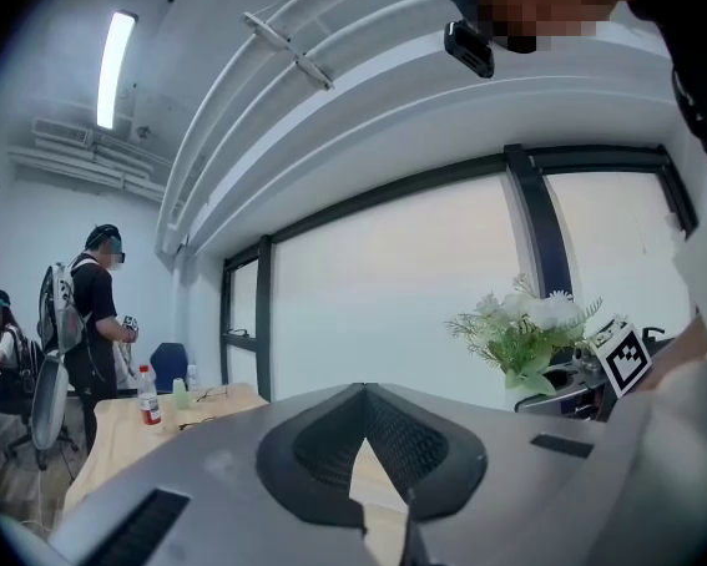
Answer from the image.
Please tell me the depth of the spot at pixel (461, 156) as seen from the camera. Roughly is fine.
Looks like 68 cm.
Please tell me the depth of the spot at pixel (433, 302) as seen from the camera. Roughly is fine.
Looks like 77 cm.
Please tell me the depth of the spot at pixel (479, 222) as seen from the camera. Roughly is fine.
Looks like 70 cm.
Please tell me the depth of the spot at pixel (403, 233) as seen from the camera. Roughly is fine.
Looks like 90 cm.
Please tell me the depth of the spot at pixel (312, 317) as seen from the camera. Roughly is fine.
Looks like 116 cm.
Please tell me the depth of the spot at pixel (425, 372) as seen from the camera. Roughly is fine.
Looks like 74 cm.
